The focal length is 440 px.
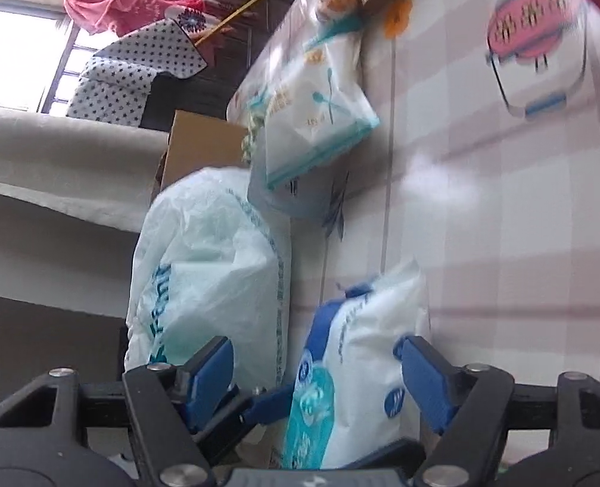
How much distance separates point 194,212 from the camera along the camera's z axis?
34.9 cm

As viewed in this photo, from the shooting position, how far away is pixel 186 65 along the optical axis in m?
1.451

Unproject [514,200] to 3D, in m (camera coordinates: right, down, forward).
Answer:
(0.100, -0.020, 0.189)

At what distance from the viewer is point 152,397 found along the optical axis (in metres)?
0.081

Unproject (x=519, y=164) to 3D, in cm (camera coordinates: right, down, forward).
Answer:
(10.3, -3.8, 18.8)

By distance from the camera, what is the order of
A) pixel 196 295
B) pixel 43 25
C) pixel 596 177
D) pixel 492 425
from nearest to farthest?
pixel 492 425 → pixel 596 177 → pixel 196 295 → pixel 43 25

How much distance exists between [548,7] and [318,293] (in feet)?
0.845

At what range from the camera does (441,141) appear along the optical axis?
0.792 feet

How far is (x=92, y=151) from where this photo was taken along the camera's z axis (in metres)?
1.079

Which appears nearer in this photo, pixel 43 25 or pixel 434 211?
pixel 434 211

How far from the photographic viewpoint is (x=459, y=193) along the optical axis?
22.5 centimetres

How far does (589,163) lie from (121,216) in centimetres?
108.6

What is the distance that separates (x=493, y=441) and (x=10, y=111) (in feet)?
4.338

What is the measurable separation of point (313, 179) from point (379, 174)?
62mm

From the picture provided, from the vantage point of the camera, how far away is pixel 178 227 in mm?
362

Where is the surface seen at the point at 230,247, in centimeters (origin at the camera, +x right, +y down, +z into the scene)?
(-5.2, 0.3, 33.4)

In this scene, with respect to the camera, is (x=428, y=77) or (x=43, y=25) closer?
(x=428, y=77)

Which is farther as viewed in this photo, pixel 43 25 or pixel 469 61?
pixel 43 25

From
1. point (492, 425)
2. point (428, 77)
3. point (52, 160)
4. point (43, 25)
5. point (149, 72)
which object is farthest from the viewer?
point (43, 25)

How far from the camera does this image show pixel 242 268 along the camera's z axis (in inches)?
12.41

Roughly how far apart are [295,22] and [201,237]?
1.087 feet

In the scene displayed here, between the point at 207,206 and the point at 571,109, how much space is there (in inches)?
10.63

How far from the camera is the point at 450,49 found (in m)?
0.240
